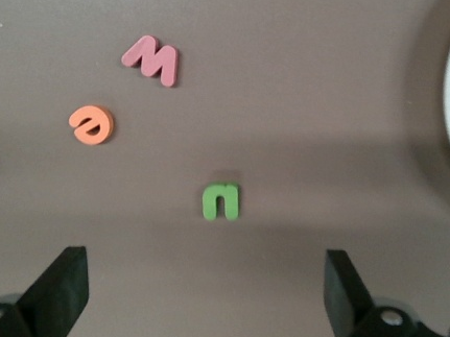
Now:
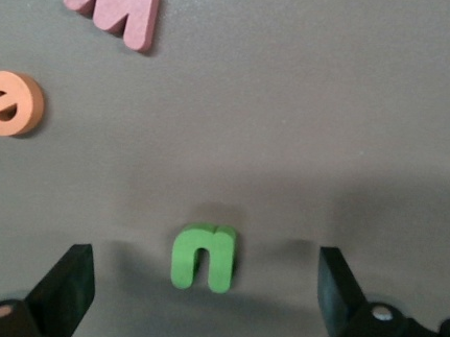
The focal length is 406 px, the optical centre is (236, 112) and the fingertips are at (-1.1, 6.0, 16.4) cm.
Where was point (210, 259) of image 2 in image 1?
[224, 202]
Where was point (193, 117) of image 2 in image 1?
[206, 121]
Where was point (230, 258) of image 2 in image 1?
[236, 199]
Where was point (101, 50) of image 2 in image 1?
[146, 87]
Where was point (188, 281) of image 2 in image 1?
[213, 215]
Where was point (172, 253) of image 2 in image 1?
[202, 200]
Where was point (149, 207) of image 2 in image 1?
[185, 175]
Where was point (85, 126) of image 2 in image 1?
[140, 133]
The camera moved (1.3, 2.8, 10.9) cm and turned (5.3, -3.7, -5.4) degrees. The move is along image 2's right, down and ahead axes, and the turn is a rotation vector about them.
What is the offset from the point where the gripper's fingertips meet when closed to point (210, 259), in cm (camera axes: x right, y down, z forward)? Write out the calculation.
Match in image 1: (224, 202)
Lens distortion: small
Without the rotation = (224, 202) rotated by (-5.3, 3.7, 5.4) degrees = (240, 242)
Disparity in x = 240 − 210 = 30 px
Pixels from centre = 240 − 236 = 4 px
Depth = (focal length × move right − pixels from centre × move ahead) / disparity = (406 × 1.3 − 4 × 10.9) / 30 = (527.8 − 43.6) / 30 = 484.2 / 30 = 16.1 cm
Right of the camera = (x − centre x) × depth / focal length = (210 − 236) × 16.1 / 406 = -1.0 cm
Down from the camera = (y − centre y) × depth / focal length = (259 − 112) × 16.1 / 406 = 5.8 cm
From the fingertips = (right, down, depth) − fingertips = (-1.0, 5.8, 16.1) − (-1.1, 6.0, 16.4) = (0.1, -0.2, -0.3) cm
Is that point where the fingertips would close? yes
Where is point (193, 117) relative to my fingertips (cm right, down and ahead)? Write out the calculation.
Match in image 1: (206, 121)
Lens distortion: small
Without the rotation = (206, 121) rotated by (-5.3, 3.7, 5.4) degrees = (230, 157)
Disparity in y = 157 − 117 = 40 px
Pixels from centre = 157 − 112 = 45 px
Depth = (focal length × move down − pixels from centre × move ahead) / disparity = (406 × 2.8 − 45 × 10.9) / 40 = (1136.8 − 490.5) / 40 = 646.3 / 40 = 16.2 cm
Right of the camera = (x − centre x) × depth / focal length = (193 − 236) × 16.2 / 406 = -1.7 cm
Down from the camera = (y − centre y) × depth / focal length = (117 − 112) × 16.2 / 406 = 0.2 cm
From the fingertips = (right, down, depth) − fingertips = (-1.7, 0.2, 16.2) − (-1.1, 6.0, 16.4) = (-0.6, -5.8, -0.2) cm
Is that point where the fingertips would close? no
